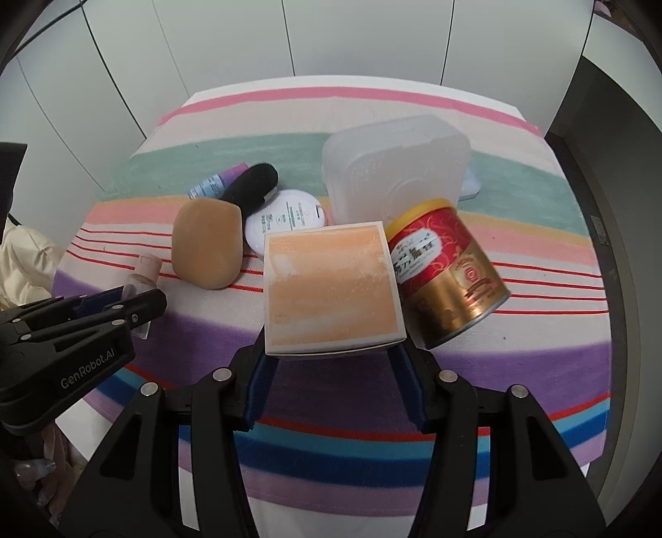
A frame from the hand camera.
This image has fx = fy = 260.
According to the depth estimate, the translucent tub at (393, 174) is twelve centimetres from the camera.
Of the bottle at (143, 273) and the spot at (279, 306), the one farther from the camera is the bottle at (143, 273).
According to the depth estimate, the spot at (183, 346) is fifteen centimetres from the camera.
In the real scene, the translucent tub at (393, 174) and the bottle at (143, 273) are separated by eighteen centimetres, point to point.
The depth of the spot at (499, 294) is ten centimetres.
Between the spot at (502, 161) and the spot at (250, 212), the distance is twenty-five centimetres.
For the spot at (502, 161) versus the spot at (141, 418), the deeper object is the spot at (502, 161).
